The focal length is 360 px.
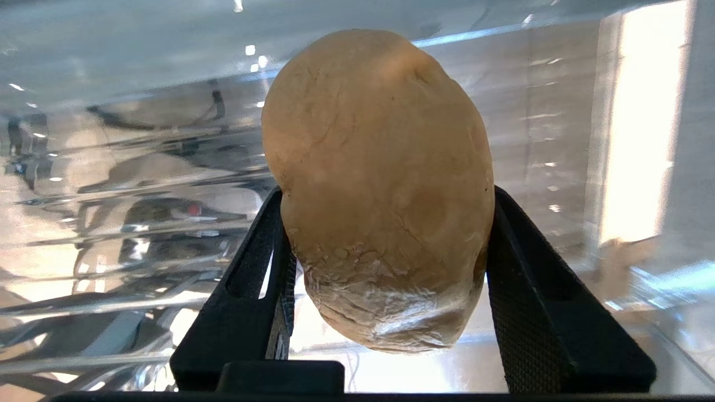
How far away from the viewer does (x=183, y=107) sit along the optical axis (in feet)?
0.733

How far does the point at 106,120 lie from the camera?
0.762ft

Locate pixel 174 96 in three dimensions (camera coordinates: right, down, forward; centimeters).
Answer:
(-11.4, -6.6, 22.0)

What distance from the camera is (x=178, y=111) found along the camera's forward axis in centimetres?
22.5

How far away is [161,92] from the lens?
220 mm

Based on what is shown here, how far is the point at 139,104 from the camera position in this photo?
22.5cm

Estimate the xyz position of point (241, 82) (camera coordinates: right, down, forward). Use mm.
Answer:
(-70, -72, 214)

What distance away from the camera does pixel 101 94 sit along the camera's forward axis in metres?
0.223

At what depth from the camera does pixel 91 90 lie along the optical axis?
0.729ft

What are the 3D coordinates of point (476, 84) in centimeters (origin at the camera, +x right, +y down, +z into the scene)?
(6.9, -7.0, 21.1)

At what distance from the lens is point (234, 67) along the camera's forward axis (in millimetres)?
210

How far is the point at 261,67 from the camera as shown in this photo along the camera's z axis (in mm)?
209
